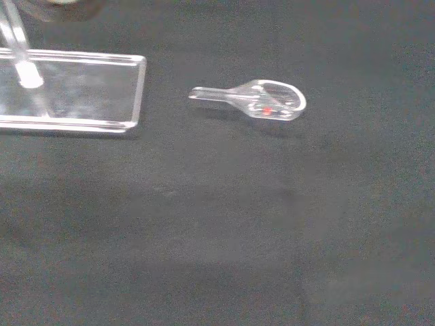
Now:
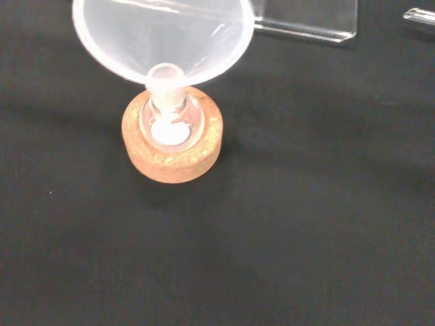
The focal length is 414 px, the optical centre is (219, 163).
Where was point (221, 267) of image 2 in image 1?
out of view
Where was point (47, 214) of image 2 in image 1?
out of view
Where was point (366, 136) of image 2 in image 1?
[141, 237]
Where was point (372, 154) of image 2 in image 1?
[145, 259]
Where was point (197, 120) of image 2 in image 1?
out of view
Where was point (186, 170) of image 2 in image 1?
out of view
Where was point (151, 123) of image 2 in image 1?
out of view
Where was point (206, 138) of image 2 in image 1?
out of view
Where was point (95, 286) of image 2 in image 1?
out of view
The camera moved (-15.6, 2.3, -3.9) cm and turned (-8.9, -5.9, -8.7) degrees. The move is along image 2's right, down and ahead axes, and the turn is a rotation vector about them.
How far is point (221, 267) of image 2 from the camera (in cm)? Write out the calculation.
Same point in image 1: out of view, so can't triangulate
Depth by eye ≈ 30.0 cm
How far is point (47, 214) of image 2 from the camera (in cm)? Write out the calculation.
Same point in image 1: out of view, so can't triangulate
Depth by eye ≈ 31.1 cm
